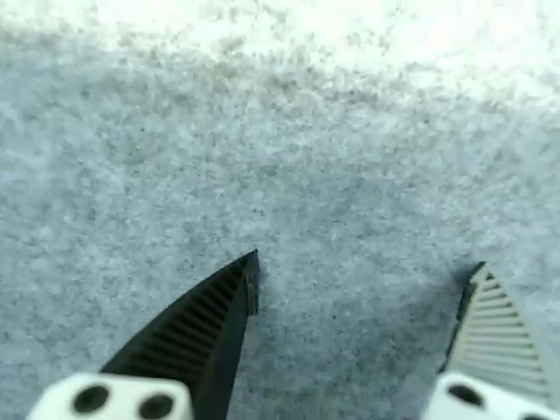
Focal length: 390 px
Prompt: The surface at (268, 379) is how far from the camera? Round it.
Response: 14 centimetres

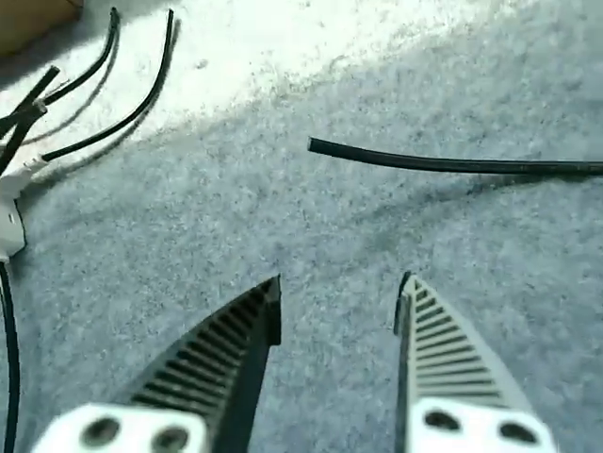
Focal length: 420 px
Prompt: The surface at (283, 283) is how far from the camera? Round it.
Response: 20 centimetres

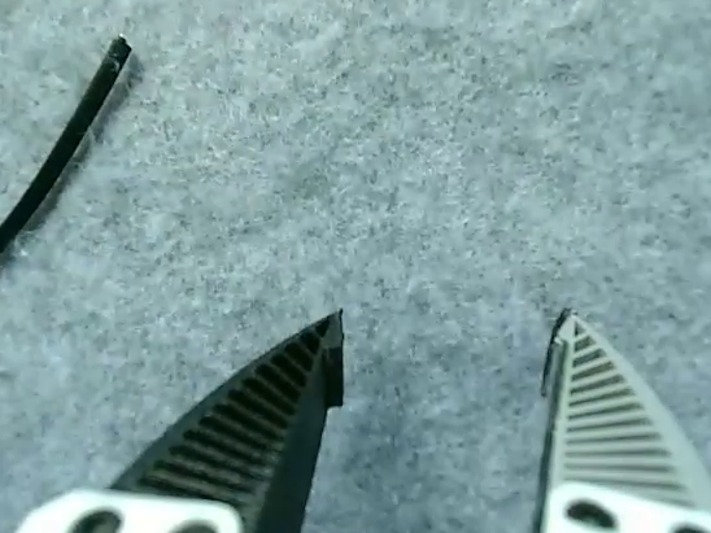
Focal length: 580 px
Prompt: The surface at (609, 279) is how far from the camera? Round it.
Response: 12 centimetres

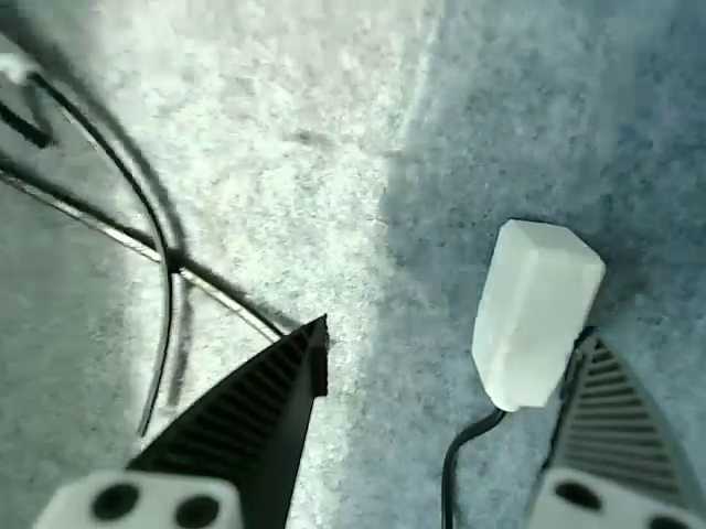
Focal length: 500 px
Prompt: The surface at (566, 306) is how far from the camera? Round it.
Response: 13 centimetres

